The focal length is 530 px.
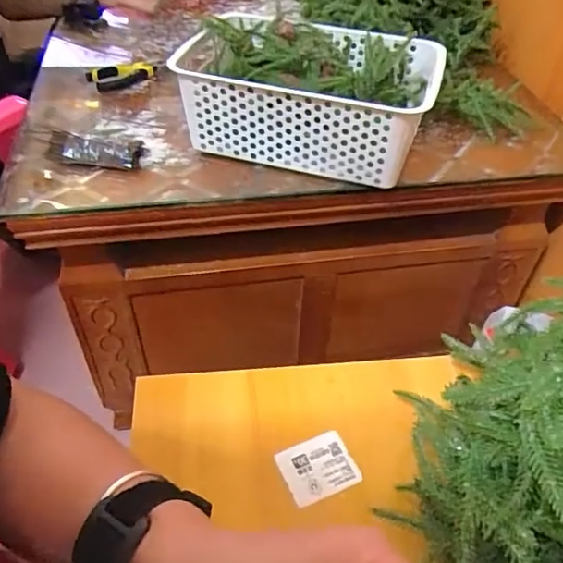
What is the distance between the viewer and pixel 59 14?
1044mm

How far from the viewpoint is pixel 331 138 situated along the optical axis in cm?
62.3

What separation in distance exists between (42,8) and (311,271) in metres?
0.775

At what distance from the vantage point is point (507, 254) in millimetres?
863

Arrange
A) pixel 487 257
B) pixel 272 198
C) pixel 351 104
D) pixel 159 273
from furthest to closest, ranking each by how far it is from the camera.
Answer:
pixel 487 257, pixel 159 273, pixel 272 198, pixel 351 104

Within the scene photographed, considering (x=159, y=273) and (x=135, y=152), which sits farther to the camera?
(x=159, y=273)

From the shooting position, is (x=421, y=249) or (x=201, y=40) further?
(x=421, y=249)

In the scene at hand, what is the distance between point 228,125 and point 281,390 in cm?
34.6

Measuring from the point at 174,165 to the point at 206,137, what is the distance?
5.5 cm

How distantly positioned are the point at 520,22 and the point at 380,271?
56.3 centimetres

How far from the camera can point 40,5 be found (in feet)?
3.421

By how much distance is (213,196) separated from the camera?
0.641 meters

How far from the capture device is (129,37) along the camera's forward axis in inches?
40.60

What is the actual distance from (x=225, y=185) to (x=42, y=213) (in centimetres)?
21.5

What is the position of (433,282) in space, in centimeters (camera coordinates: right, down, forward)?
(24.4, 0.2, 85.5)

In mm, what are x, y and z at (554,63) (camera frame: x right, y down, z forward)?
(469, -375, 915)

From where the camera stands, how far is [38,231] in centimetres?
63.4

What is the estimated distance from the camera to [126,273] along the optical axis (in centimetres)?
74.9

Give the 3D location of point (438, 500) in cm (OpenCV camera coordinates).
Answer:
(10.9, 15.2, 36.8)

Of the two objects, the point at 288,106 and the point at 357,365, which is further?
the point at 288,106

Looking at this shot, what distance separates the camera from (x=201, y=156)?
704mm

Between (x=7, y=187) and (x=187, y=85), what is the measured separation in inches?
10.03

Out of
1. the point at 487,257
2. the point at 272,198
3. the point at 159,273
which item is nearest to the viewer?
the point at 272,198
